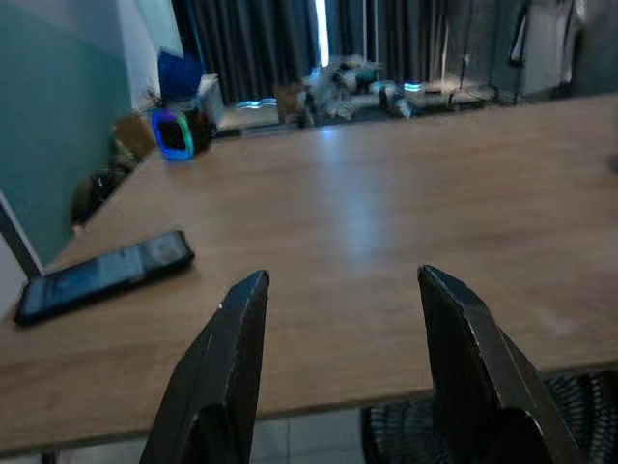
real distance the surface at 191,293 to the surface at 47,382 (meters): 0.125
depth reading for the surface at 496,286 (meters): 0.338
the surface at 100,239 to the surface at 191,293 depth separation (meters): 0.115
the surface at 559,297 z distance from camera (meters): 0.319
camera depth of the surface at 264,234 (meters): 0.463
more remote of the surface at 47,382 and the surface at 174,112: surface at 174,112
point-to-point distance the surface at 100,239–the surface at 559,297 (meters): 0.488
